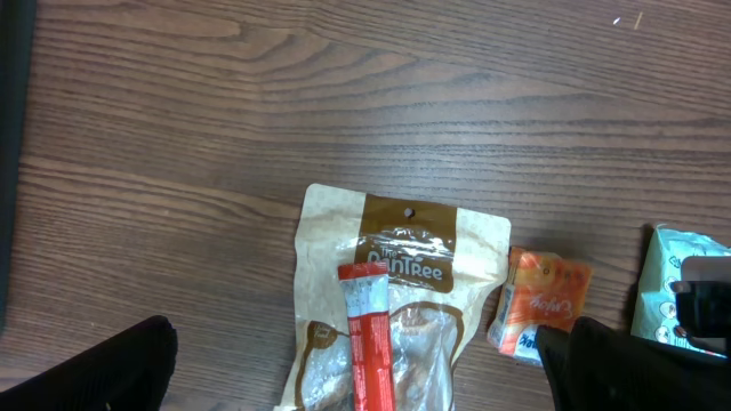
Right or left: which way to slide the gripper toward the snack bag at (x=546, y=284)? Right.
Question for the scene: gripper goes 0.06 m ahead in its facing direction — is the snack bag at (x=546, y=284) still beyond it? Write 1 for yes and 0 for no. 1
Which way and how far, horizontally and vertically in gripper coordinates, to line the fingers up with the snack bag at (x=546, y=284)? 0.125 m right, then 0.089 m down.
